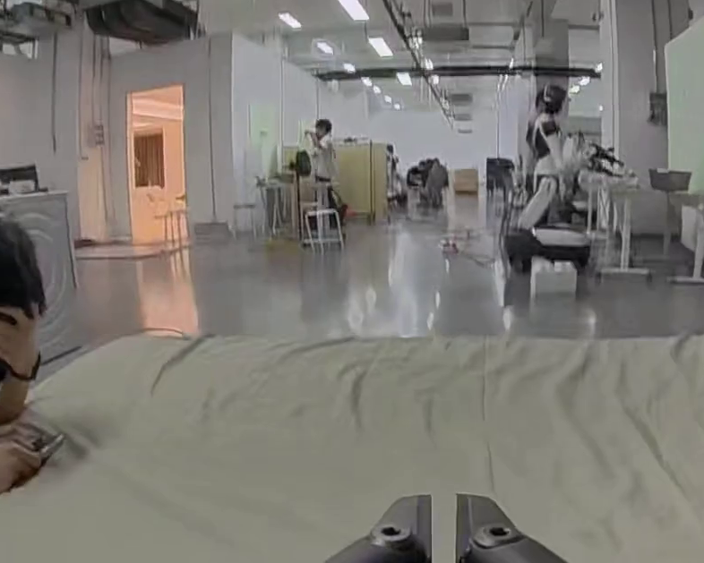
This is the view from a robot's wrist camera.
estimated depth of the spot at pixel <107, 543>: 466 millimetres
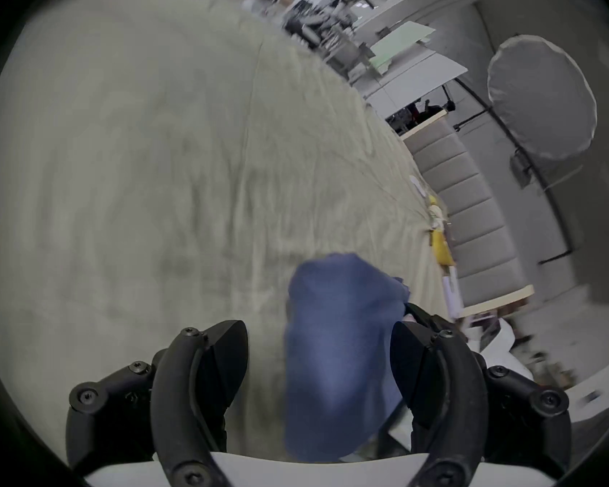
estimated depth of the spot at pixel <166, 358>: 60 millimetres
